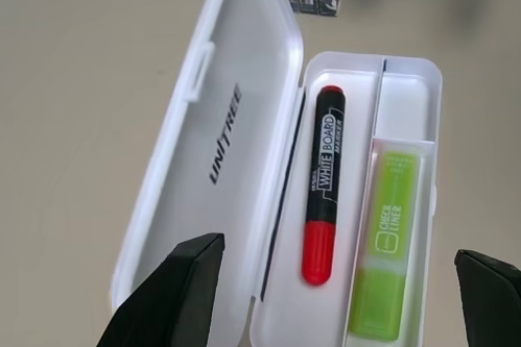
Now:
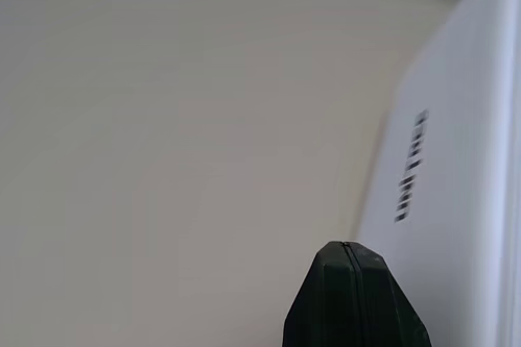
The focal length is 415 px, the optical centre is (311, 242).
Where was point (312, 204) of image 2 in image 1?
hidden
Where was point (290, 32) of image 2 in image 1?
out of view
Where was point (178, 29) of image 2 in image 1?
out of view
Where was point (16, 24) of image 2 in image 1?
out of view
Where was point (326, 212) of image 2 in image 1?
hidden
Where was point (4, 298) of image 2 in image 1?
out of view
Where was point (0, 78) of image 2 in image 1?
out of view
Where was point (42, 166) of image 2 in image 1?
out of view
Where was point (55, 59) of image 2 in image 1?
out of view
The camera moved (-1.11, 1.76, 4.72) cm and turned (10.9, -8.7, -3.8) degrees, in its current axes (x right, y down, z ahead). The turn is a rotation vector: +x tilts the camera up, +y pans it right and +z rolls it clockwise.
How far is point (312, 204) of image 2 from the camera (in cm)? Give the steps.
In image 1: hidden, so can't triangulate
Estimated depth ≈ 22.0 cm
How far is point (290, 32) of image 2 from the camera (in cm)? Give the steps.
In image 1: out of view, so can't triangulate
Estimated depth ≈ 31.7 cm
